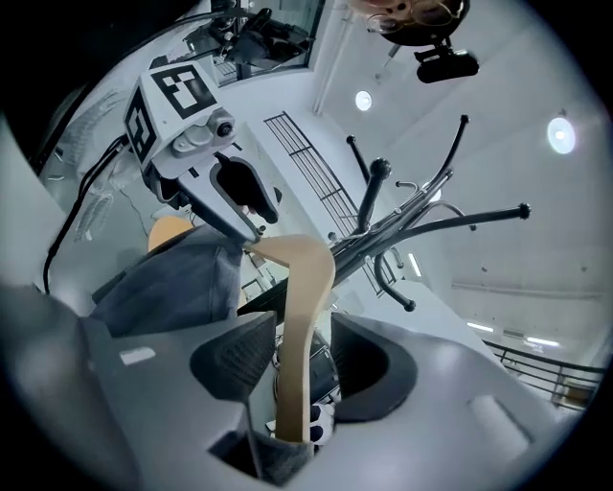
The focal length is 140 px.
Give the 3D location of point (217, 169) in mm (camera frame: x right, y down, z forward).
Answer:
(-88, -74, 124)

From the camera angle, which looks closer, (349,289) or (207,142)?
(207,142)

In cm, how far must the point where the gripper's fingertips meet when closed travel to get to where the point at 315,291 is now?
3.1

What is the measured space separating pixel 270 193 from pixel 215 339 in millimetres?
160

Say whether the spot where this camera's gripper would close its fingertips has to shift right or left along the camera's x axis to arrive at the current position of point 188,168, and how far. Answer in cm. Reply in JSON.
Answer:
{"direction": "left", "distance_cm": 9.5}

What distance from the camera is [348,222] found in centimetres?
372.7

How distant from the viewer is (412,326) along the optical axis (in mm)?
2129

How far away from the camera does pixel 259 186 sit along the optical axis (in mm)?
161

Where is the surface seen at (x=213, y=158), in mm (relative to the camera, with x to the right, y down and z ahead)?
(-92, -83, 118)

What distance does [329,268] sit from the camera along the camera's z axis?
14.4 cm

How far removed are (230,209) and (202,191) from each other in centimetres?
3.1

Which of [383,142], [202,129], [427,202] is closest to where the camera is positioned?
[202,129]

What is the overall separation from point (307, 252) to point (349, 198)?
3.926m

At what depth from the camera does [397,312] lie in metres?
2.613

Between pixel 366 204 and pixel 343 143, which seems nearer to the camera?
pixel 366 204

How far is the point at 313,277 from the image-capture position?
0.140 metres

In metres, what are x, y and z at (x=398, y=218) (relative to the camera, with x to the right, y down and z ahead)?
(0.158, -0.041, 0.218)

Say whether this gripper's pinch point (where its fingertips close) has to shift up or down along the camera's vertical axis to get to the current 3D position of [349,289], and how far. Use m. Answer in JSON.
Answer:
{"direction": "down", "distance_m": 1.126}

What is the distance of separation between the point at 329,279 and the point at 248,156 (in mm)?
174

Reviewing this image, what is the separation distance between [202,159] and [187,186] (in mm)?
31

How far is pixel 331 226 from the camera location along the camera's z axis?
359.0cm

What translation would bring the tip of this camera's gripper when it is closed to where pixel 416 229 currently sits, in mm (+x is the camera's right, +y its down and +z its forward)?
(171, -72, 76)

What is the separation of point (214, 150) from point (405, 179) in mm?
4777

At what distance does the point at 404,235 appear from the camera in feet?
0.625

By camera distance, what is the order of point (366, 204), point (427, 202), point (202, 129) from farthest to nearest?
point (427, 202) > point (366, 204) > point (202, 129)

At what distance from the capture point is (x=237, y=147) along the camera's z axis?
0.143 meters

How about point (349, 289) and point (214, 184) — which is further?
point (349, 289)
